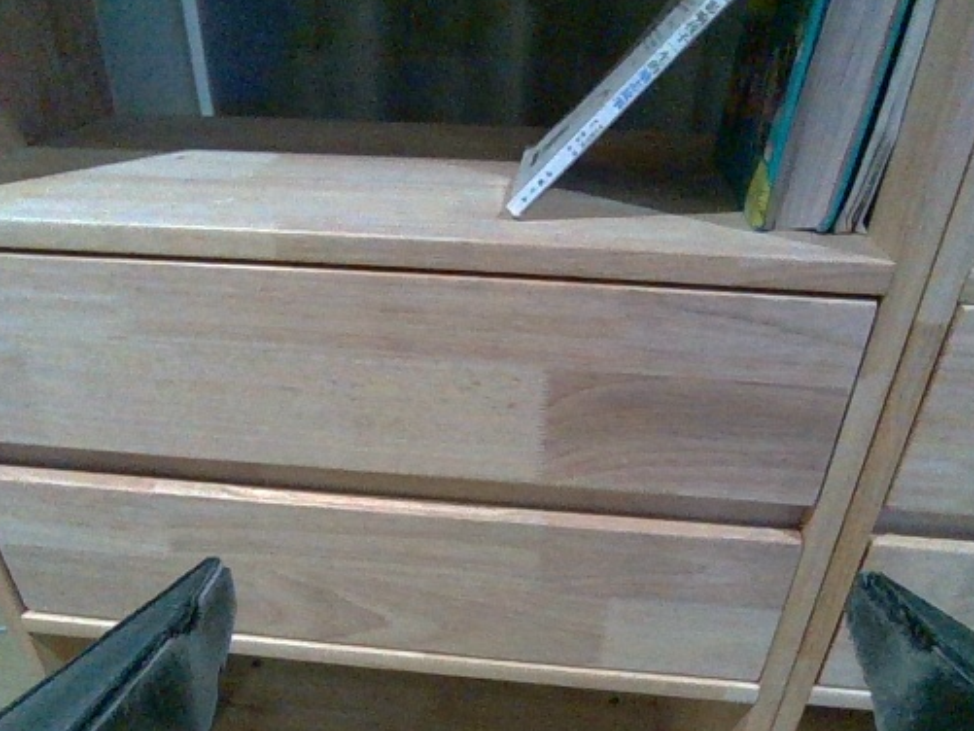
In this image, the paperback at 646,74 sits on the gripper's right.
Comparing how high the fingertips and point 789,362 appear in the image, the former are lower.
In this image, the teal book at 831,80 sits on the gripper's right.
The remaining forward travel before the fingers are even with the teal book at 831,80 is 33.0 centimeters.
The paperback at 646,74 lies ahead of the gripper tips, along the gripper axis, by 33.3 centimeters.
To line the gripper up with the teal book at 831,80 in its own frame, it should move 16.7 centimeters to the right and 2.9 centimeters up.
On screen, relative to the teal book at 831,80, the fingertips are lower.
